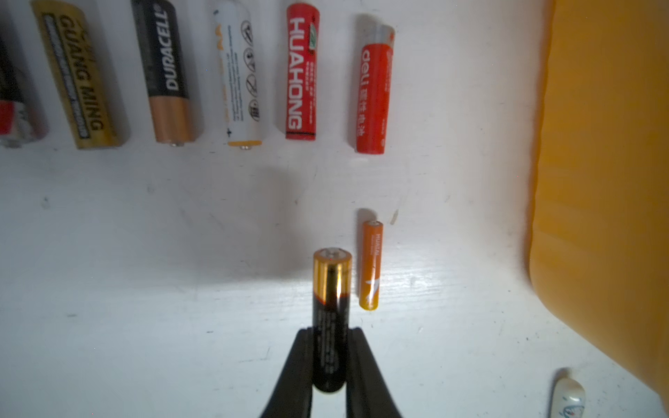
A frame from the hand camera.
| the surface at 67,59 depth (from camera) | 8.3 cm |
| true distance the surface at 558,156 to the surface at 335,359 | 13.0 cm |
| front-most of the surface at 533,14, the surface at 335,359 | the surface at 335,359 |
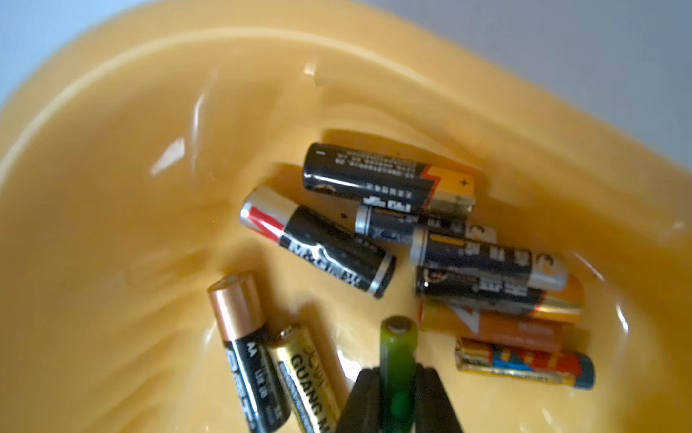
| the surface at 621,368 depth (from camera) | 10.0 cm |
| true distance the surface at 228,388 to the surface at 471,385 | 8.6 cm |
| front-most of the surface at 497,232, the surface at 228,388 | the surface at 497,232 |
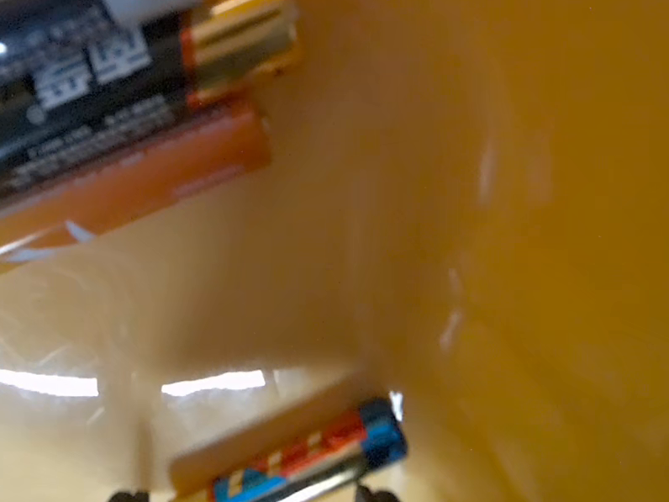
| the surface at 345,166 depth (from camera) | 8.5 cm |
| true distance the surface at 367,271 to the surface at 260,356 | 2.2 cm |
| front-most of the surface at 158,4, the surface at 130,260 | the surface at 158,4 |
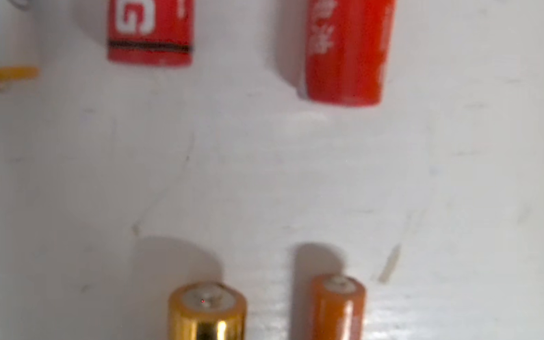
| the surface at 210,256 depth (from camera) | 8.5 cm |
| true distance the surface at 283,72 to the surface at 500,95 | 4.2 cm |
